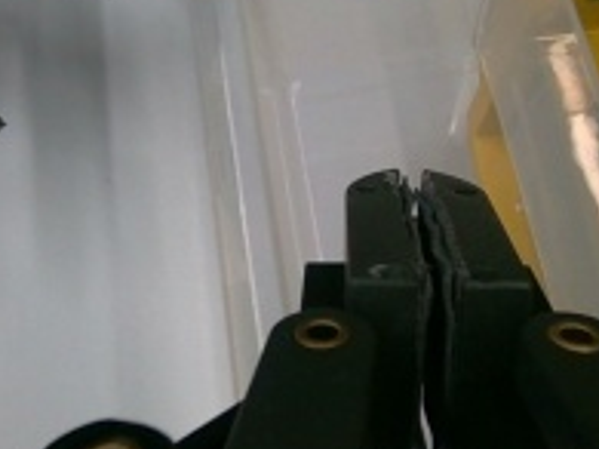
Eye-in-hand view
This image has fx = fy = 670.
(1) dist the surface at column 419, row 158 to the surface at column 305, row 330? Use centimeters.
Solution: 27.6cm
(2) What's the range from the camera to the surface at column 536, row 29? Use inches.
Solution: 6.3in
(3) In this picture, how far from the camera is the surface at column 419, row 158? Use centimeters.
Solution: 33.9cm
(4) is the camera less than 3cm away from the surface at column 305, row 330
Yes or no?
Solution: no
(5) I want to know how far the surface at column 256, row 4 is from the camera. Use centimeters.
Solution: 16.3cm
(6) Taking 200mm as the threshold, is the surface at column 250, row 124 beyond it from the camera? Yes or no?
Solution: no
